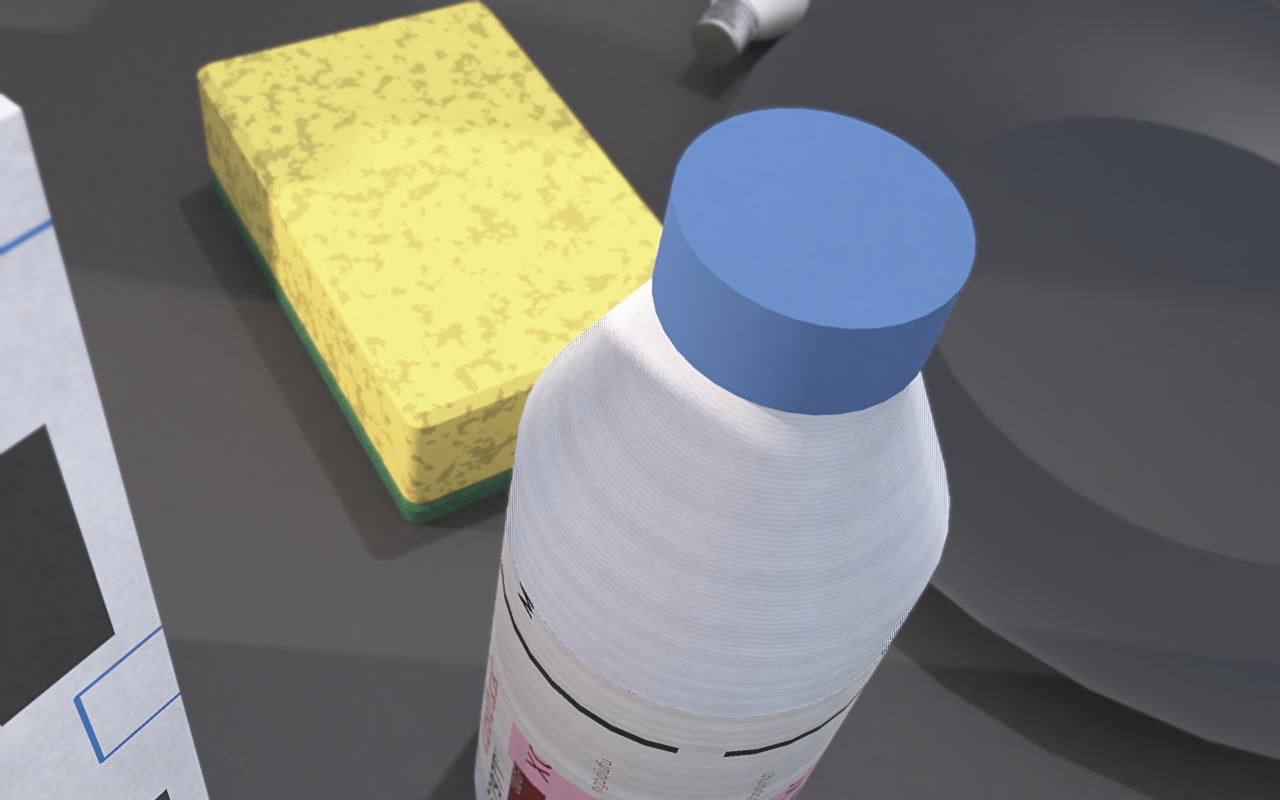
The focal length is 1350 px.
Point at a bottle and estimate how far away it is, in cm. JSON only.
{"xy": [729, 478], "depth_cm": 13.8}
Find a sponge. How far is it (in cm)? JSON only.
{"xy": [424, 232], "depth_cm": 26.5}
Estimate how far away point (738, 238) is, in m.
0.13
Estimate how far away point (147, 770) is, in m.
0.14
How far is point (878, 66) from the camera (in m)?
0.36
